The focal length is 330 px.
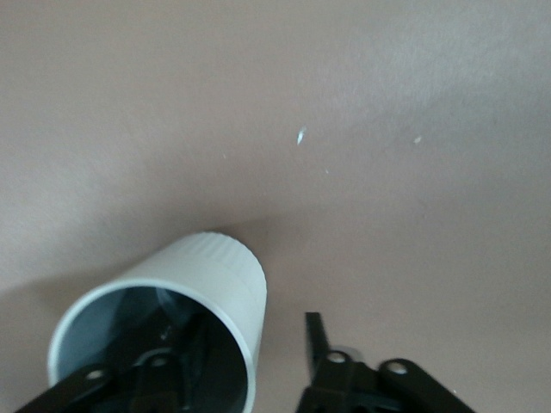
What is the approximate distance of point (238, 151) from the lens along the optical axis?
205 mm

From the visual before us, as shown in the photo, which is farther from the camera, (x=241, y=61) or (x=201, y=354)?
(x=241, y=61)

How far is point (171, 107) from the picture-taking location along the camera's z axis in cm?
20.3

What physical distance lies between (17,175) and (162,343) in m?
0.147

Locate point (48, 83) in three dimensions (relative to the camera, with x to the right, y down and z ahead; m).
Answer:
(-0.143, -0.078, 0.205)

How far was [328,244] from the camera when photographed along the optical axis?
0.210 m

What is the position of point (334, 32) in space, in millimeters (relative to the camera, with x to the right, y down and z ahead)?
(33, -102, 191)

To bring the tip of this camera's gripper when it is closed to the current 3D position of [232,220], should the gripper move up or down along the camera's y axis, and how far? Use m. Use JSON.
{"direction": "up", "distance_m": 0.052}

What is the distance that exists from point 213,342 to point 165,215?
84 mm

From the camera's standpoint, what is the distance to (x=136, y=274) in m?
0.136

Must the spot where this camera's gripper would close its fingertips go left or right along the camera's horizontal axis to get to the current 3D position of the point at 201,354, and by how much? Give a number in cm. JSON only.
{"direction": "left", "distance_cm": 2.3}

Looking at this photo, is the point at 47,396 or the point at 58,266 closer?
the point at 47,396

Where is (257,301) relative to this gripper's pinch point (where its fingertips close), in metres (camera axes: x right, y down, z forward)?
(0.000, -0.010, 0.013)

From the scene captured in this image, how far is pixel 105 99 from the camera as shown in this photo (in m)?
0.205

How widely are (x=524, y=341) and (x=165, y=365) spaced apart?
0.732 ft

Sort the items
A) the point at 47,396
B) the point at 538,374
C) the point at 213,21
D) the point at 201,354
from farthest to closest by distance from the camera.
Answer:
the point at 538,374 → the point at 213,21 → the point at 201,354 → the point at 47,396

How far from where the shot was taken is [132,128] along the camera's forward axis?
207 millimetres

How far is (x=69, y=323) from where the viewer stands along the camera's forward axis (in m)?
0.130

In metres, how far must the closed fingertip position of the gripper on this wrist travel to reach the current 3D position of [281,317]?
0.058

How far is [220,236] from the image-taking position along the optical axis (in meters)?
0.208

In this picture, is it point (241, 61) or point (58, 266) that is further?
point (58, 266)

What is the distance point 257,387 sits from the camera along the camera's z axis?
0.228 m

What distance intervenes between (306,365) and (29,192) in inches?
8.50

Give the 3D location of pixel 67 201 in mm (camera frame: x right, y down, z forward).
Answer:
(-137, -4, 216)

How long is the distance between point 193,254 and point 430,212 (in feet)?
0.468

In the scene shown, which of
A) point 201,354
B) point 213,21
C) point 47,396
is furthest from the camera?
point 213,21

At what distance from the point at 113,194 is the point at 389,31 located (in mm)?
195
